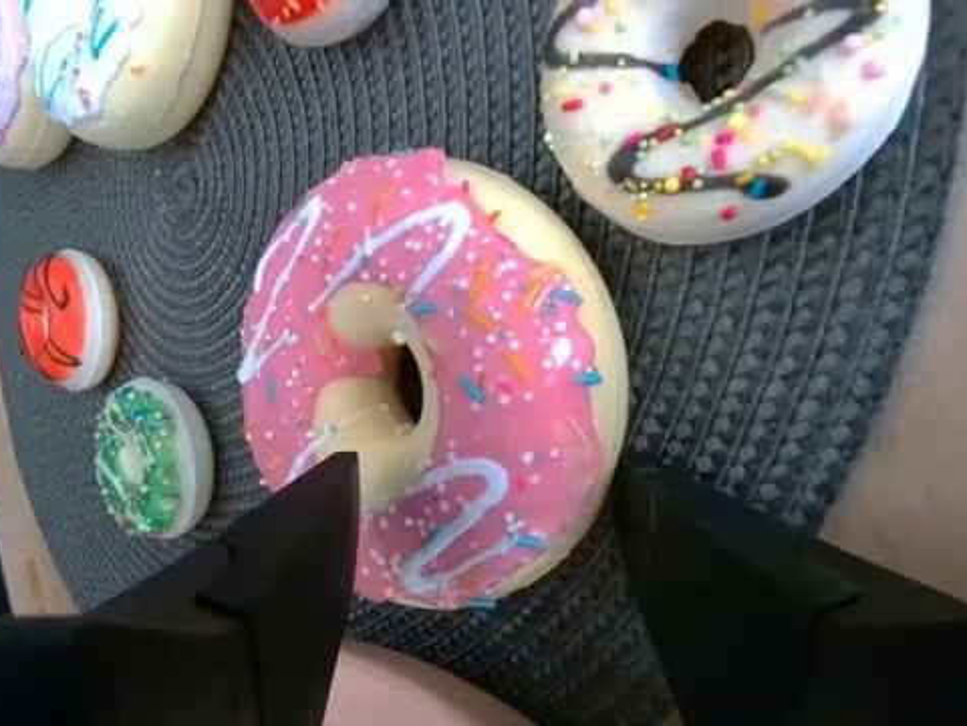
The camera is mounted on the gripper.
Pick the item nearer the photo's right edge: the pink-frosted donut at (418, 261) or the white donut at (696, 170)?

The white donut.

Which half of the frame is the worse place to drop a tool that must not touch the white donut at (696, 170), left or right?

Right.

